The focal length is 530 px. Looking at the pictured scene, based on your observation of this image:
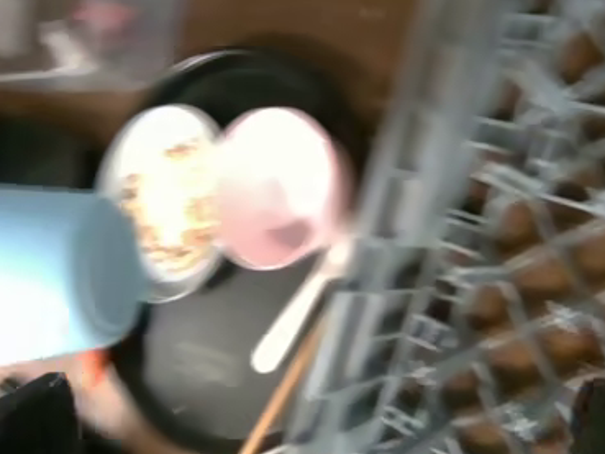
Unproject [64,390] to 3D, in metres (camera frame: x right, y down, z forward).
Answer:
(-0.041, 0.028, 0.095)

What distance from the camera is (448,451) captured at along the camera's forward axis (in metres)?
0.338

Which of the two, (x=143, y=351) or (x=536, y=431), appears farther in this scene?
(x=143, y=351)

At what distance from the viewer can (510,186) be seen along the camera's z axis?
1.053ft

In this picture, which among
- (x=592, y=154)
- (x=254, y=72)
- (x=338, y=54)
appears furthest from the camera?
(x=254, y=72)

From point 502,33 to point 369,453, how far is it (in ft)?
0.934

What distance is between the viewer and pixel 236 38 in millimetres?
498

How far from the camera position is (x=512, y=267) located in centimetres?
32.7

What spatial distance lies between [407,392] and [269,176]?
8.05 inches

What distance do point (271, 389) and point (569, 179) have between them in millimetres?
279

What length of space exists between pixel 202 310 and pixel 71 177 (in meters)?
0.261

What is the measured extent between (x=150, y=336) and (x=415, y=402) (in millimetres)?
290

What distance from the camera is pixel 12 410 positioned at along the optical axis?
0.079 metres

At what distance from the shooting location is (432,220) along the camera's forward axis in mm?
333

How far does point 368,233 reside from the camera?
0.285 metres

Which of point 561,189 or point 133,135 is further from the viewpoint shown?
point 133,135

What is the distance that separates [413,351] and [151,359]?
29.1 cm

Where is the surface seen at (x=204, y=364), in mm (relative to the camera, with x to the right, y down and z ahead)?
(-89, 125, 492)

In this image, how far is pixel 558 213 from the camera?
31.0 cm

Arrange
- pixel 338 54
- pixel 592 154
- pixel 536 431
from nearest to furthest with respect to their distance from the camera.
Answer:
pixel 592 154 < pixel 536 431 < pixel 338 54

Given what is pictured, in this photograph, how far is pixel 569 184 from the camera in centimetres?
30.5

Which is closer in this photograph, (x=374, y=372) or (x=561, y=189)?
(x=561, y=189)

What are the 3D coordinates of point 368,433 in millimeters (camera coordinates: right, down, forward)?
(44, 137, 357)
